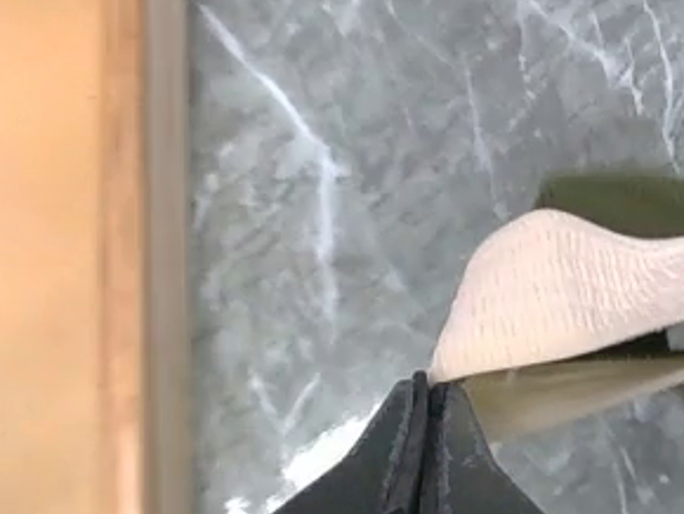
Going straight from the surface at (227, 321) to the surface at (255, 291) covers 0.017 m.
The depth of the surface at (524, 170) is 0.388 m.
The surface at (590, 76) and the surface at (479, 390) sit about 0.274 m from each other.
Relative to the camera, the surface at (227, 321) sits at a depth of 0.398 m.
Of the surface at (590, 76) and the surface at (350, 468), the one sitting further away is the surface at (590, 76).
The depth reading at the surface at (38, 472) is 0.394 m.
